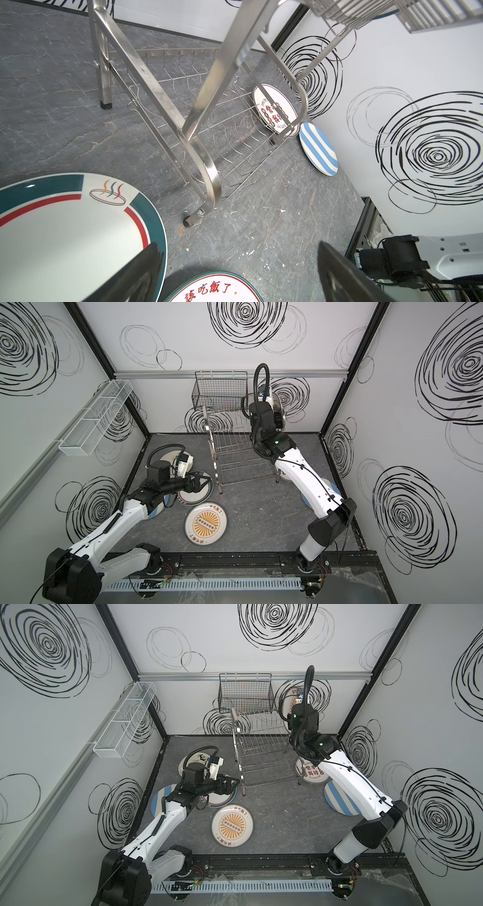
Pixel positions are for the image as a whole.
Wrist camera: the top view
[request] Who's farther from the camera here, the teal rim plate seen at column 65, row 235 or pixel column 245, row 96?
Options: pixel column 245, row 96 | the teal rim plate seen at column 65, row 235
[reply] pixel column 245, row 96
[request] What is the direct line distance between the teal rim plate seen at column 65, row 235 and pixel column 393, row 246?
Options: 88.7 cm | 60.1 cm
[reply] 60.1 cm
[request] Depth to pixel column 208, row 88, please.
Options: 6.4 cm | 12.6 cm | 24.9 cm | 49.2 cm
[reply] 12.6 cm
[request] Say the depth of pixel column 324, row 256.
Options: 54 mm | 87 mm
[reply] 87 mm
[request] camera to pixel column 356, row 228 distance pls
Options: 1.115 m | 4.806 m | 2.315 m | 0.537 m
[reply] 0.537 m
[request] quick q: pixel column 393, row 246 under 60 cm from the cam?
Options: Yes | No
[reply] Yes
